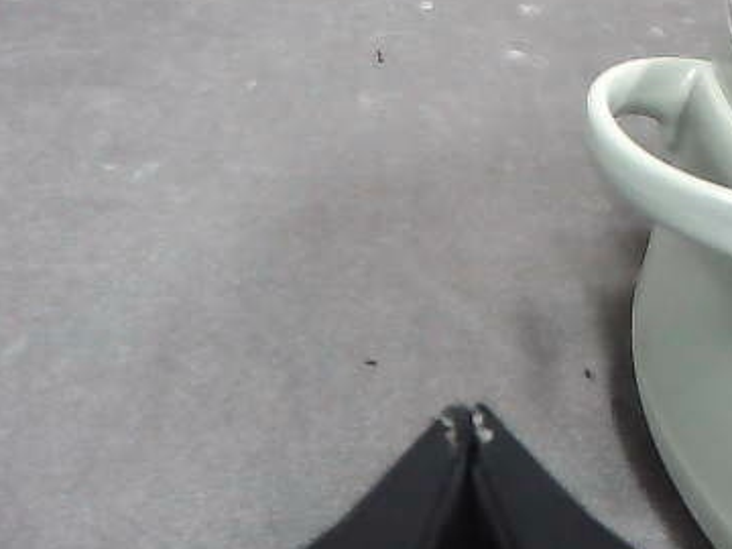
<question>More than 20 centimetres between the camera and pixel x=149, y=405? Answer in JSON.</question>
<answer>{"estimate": true}</answer>
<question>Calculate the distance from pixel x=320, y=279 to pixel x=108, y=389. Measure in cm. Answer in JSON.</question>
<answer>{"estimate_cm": 8.5}</answer>
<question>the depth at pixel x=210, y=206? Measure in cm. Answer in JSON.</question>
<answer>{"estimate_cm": 38.5}</answer>
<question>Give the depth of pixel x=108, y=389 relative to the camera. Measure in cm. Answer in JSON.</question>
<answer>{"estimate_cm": 30.1}</answer>
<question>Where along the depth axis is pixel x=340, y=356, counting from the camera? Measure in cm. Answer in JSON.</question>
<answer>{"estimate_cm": 31.3}</answer>
